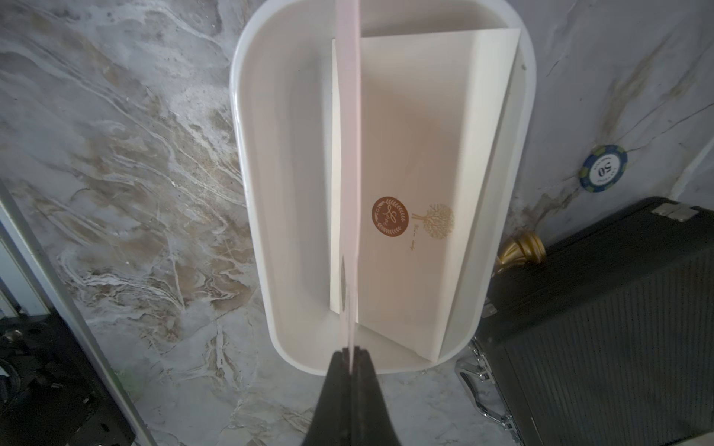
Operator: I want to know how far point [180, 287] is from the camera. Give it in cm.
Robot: 24.3
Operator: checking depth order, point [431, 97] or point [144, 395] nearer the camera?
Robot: point [431, 97]
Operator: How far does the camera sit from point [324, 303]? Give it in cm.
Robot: 25.3
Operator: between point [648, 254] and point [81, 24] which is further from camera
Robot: point [648, 254]
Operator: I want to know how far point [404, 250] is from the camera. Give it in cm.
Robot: 18.4
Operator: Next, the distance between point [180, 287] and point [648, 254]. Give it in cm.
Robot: 40.5
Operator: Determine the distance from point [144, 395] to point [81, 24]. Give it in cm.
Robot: 34.8
